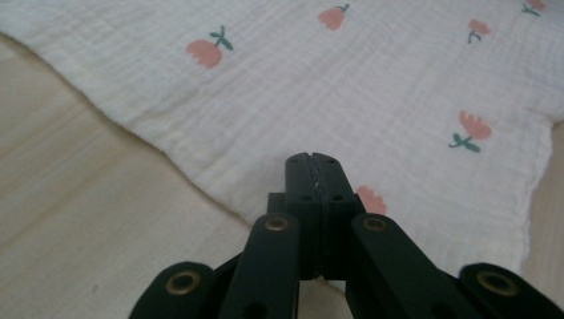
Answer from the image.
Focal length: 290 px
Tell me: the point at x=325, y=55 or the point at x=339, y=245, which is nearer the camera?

point at x=339, y=245

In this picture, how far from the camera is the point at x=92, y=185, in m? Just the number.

0.105

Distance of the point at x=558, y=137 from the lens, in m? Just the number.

0.154

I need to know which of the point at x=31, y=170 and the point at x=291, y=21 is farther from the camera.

point at x=291, y=21

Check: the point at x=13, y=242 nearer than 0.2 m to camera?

yes

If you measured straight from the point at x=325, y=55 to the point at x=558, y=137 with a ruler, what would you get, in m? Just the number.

0.133

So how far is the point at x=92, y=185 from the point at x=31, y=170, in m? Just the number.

0.022

